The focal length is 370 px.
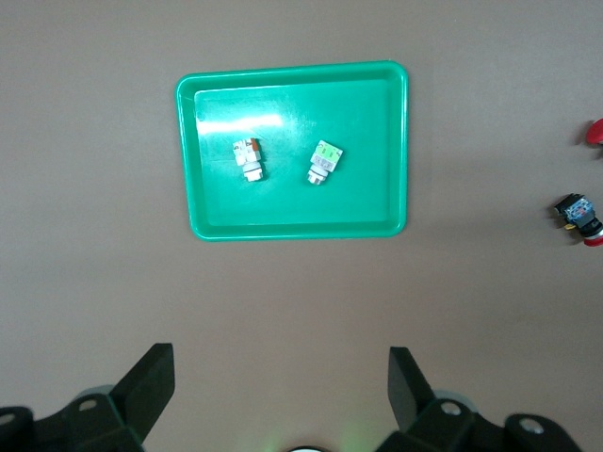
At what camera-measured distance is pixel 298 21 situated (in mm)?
522

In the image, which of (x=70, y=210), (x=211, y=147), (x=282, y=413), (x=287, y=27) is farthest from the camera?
(x=282, y=413)

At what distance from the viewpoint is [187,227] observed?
60.9 centimetres

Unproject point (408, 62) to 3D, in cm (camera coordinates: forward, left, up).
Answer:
(52.5, -15.0, 24.2)

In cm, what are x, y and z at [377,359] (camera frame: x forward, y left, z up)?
(64.2, -12.8, -22.8)

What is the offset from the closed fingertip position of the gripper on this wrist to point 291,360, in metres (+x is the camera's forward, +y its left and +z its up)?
(0.490, 0.013, -0.171)

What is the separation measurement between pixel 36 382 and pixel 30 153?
444 mm

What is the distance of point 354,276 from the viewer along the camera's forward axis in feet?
1.995

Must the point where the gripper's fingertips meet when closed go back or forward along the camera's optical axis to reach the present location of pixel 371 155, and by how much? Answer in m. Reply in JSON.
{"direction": "forward", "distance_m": 0.395}

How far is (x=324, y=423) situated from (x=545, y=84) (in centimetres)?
66.9

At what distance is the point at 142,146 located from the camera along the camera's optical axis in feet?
1.909

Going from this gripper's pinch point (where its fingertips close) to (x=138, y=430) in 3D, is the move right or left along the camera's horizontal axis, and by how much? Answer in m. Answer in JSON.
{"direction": "left", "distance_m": 0.045}

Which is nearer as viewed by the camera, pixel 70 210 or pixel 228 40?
pixel 228 40

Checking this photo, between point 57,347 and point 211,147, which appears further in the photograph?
point 57,347

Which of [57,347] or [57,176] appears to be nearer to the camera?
[57,176]

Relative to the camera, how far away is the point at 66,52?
55.6 cm

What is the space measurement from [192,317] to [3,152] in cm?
41.7

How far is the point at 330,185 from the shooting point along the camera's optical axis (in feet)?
1.886

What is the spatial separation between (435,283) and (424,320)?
0.224 ft

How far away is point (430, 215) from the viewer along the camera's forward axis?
575 millimetres

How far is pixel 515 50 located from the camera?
0.510m

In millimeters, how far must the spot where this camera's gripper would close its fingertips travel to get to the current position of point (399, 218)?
426

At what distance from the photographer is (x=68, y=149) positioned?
59.1cm

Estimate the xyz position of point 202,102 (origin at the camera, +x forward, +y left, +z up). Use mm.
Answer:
(559, 157, 197)

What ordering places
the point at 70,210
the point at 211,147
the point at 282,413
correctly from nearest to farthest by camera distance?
the point at 211,147
the point at 70,210
the point at 282,413

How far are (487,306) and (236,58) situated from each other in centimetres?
56.0

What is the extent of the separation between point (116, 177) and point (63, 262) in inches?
7.49
